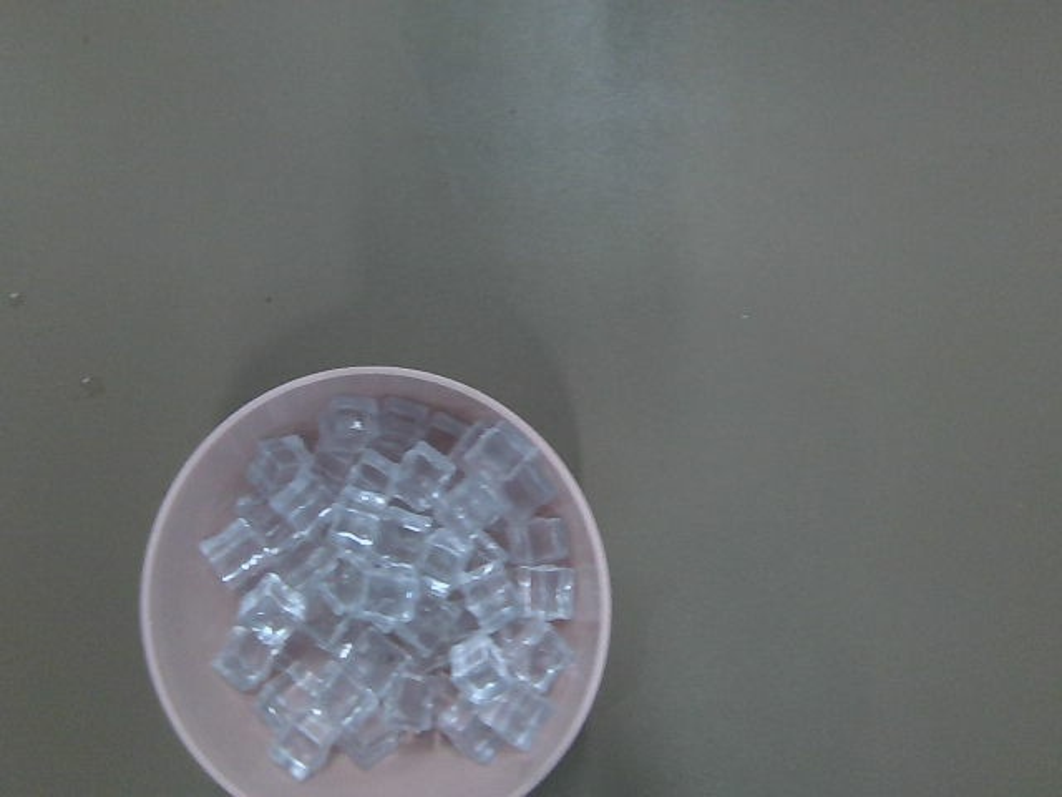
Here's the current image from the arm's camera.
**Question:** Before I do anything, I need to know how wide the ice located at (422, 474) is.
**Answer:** 2.3 centimeters

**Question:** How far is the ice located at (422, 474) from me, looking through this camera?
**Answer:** 36.2 centimeters

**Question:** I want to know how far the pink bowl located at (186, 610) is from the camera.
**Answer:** 35.0 centimeters

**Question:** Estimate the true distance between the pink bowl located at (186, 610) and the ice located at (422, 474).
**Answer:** 12.3 centimeters

